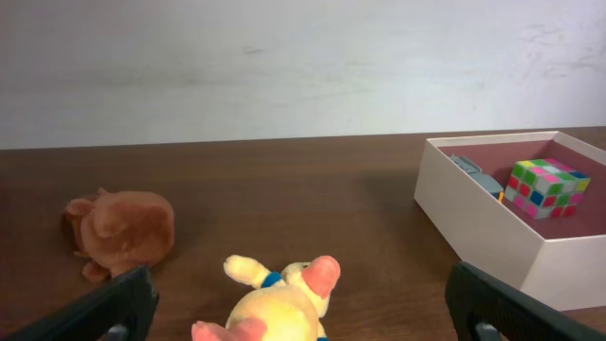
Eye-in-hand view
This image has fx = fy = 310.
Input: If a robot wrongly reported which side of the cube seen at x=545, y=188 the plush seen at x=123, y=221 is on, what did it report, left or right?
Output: Right
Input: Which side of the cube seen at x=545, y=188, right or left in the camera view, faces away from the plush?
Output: Right
